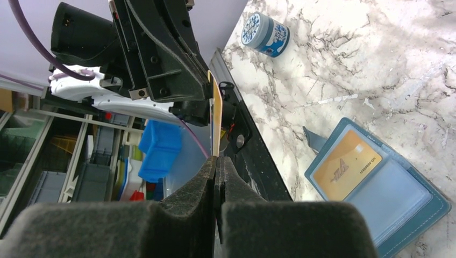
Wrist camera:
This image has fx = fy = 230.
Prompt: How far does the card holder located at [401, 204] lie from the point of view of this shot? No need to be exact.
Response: About 209 millimetres.

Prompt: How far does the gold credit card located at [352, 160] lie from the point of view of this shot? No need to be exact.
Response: About 279 millimetres.

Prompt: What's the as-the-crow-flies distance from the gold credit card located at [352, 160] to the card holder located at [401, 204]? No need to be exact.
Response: About 77 millimetres.

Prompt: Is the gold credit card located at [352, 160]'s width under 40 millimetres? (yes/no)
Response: No.

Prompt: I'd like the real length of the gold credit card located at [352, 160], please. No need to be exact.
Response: About 84 millimetres.

